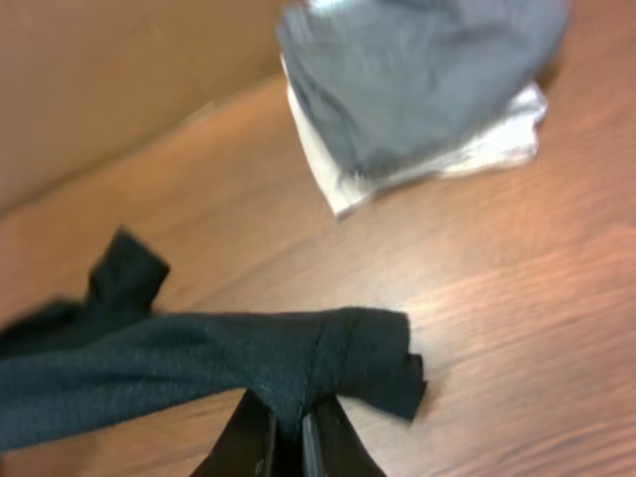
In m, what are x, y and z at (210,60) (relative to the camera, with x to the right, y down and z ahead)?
(-0.153, -0.251, 0.594)

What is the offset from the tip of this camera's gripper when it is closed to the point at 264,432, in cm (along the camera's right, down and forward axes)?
(-0.2, -0.5, -3.0)

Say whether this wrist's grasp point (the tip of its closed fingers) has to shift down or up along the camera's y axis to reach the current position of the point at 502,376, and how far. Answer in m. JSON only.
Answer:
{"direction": "down", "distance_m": 0.105}

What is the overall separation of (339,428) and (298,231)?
1.602 ft

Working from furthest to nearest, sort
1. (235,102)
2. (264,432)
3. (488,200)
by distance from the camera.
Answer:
1. (235,102)
2. (488,200)
3. (264,432)

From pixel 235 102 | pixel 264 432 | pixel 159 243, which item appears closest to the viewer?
pixel 264 432

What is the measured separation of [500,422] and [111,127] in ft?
2.071

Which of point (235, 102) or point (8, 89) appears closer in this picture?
point (8, 89)

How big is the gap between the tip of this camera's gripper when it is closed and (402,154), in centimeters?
40.7

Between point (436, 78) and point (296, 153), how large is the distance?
20.4 cm

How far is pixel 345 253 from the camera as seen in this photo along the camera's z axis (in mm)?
527

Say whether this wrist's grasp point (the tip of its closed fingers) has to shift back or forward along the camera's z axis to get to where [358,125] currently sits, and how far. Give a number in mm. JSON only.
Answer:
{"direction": "forward", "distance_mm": 372}

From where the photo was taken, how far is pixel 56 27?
0.468m

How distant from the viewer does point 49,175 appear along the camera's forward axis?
662 millimetres

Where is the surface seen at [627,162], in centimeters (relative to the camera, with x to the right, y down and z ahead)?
(33.1, -8.2, 48.0)

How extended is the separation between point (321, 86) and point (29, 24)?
0.333 metres

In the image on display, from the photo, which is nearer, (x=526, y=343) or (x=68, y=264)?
(x=526, y=343)

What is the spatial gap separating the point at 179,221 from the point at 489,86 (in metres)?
0.426

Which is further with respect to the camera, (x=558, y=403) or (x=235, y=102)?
(x=235, y=102)

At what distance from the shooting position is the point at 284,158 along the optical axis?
592 millimetres

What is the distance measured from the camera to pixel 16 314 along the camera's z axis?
2.054 ft

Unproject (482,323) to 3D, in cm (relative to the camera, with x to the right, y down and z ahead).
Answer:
(17.3, 9.0, 46.5)

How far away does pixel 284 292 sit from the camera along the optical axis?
53.1 cm

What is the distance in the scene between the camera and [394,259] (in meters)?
0.510

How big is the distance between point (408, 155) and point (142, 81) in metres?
0.379

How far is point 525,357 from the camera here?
0.446 metres

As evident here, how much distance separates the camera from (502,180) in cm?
50.7
